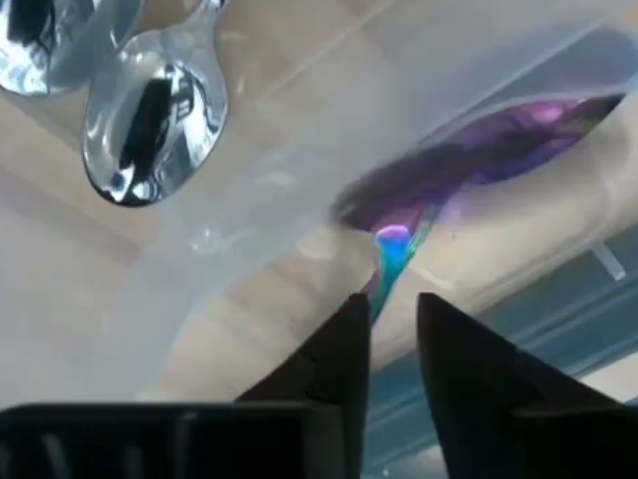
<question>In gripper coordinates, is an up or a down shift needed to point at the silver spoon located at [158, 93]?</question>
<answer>Up</answer>
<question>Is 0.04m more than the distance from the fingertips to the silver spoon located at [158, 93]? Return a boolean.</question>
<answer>False</answer>
